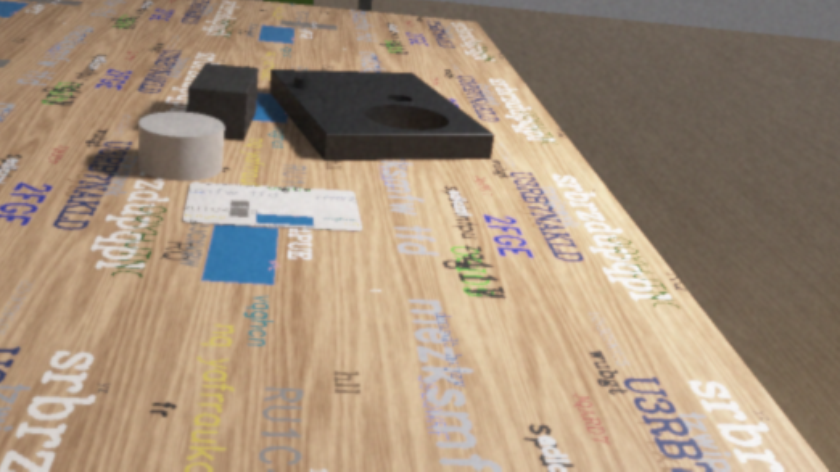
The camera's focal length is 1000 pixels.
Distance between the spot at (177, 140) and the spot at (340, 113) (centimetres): 12.8
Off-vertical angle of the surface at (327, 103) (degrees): 90
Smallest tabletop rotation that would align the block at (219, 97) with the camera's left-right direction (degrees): 88
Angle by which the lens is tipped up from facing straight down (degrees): 67
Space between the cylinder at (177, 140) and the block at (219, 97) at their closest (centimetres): 3.1
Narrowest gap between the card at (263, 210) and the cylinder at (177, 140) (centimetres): 0.5
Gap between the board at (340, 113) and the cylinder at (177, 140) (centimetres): 6.1
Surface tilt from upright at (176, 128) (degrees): 89
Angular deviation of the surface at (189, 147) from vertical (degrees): 0
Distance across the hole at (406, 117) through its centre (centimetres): 5.4
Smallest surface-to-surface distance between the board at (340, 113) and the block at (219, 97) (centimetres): 2.0
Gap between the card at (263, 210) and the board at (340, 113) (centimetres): 4.9
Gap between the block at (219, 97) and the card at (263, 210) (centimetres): 7.6
